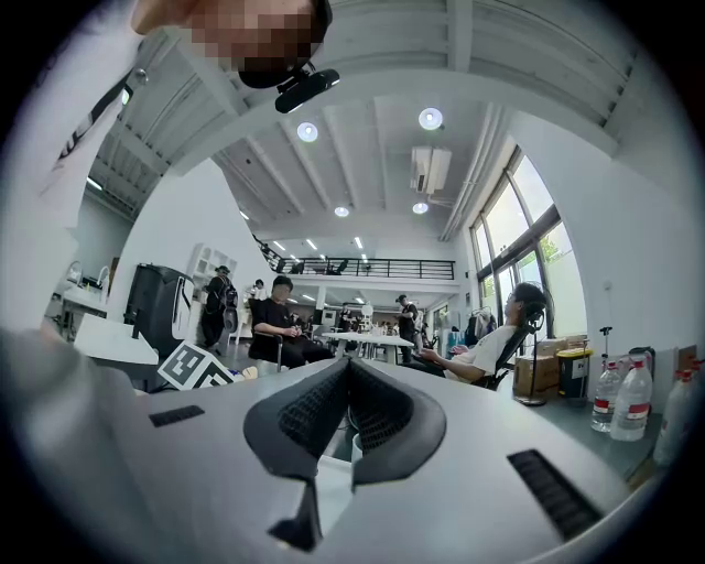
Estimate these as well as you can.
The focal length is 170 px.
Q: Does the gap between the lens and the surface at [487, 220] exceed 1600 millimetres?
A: Yep.
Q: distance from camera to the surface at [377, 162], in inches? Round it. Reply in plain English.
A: The estimated depth of the surface at [377, 162] from the camera is 187 inches.
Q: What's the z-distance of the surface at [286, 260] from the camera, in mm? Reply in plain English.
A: Seen from the camera, the surface at [286, 260] lies at a depth of 7578 millimetres.
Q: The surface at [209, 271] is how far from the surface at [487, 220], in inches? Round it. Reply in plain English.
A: A straight line from the surface at [487, 220] to the surface at [209, 271] would be 276 inches long.
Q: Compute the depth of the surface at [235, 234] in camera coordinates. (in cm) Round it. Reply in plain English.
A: The z-distance from the camera to the surface at [235, 234] is 336 centimetres.
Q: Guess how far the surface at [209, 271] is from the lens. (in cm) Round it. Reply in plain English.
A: The depth of the surface at [209, 271] is 267 centimetres.
